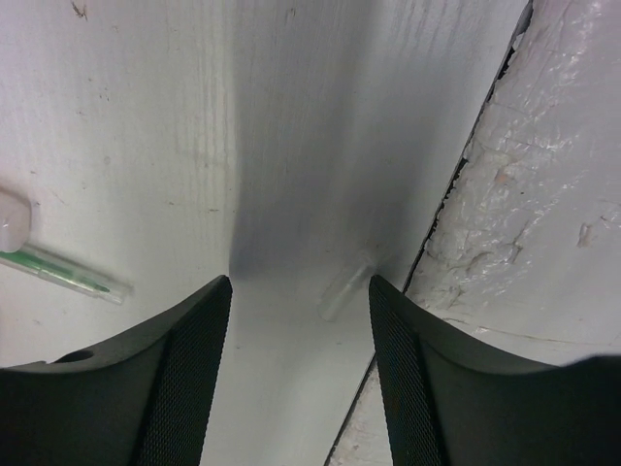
<question>From this vantage point, how far off is point (216, 156) in mm? Answer in a sentence.</question>
<answer>I'd estimate 122 mm.</answer>
<question>From this vantage point, how far off is point (344, 26) in mm? Answer in a sentence.</question>
<answer>I'd estimate 97 mm.</answer>
<question>From this vantage point, how far off is point (323, 249) in mm? Answer in a sentence.</question>
<answer>I'd estimate 141 mm.</answer>
<question>From this vantage point, how far off is point (283, 331) in mm? Answer in a sentence.</question>
<answer>I'd estimate 171 mm.</answer>
<question>From this vantage point, how far off is point (174, 141) in mm? Answer in a sentence.</question>
<answer>I'd estimate 120 mm.</answer>
<question>From this vantage point, how far off is point (364, 266) in mm? Answer in a sentence.</question>
<answer>I'd estimate 144 mm.</answer>
